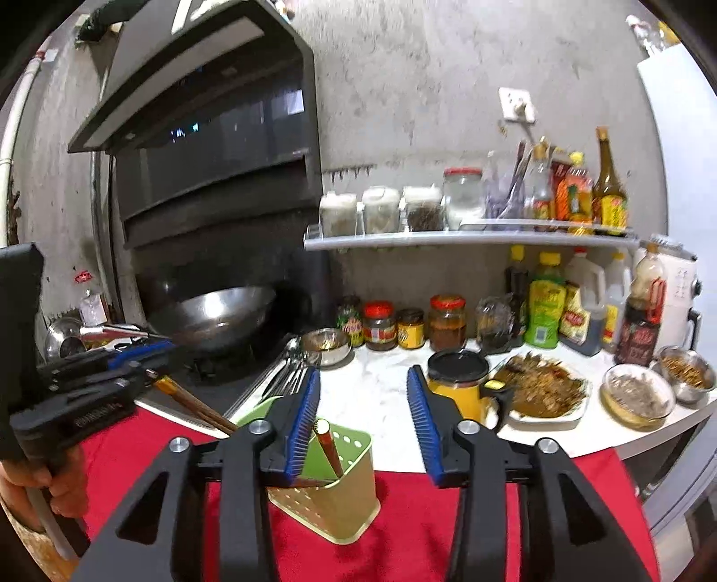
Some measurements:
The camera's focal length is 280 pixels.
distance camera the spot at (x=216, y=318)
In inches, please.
Looks like 28.5 in.

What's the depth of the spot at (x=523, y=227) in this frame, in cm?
Approximately 47.8 cm.

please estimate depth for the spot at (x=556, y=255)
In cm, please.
52.1 cm or so.

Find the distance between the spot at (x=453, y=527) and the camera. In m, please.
About 0.230 m.

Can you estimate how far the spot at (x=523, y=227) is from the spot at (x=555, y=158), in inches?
roughly 8.2 in

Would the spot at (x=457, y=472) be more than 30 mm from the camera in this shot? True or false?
true

